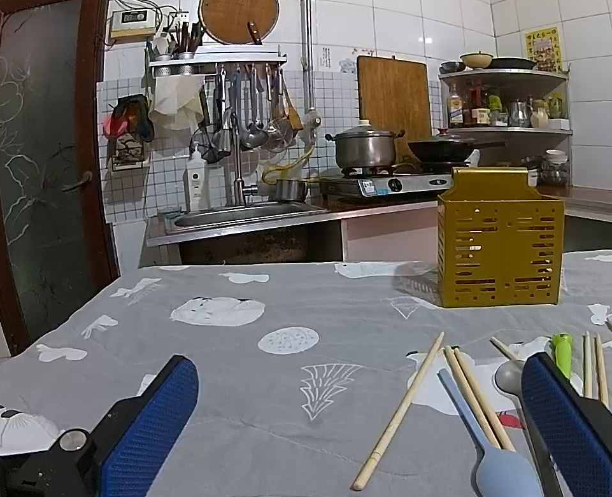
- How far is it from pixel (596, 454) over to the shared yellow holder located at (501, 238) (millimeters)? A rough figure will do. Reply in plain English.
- ~403 mm
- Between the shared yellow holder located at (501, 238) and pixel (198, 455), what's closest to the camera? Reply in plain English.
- The closer one is pixel (198, 455).
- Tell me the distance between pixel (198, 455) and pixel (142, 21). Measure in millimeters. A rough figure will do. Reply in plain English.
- I get 1702 mm.
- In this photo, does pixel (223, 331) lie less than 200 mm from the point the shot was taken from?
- no
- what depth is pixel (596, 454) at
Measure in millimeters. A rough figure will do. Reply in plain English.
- 55 mm or so.
